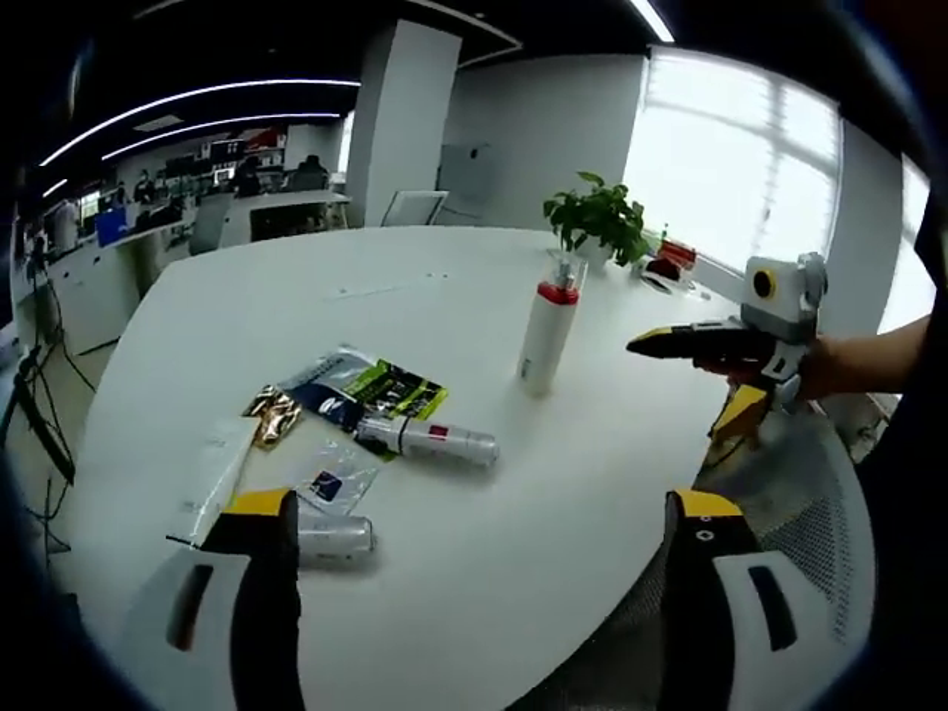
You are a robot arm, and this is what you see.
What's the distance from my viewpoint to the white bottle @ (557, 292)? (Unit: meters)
0.313 meters

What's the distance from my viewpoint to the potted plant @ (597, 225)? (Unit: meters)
0.898 meters

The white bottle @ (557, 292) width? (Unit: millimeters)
45 millimeters

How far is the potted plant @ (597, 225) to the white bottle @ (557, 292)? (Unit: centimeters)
74.2 centimeters

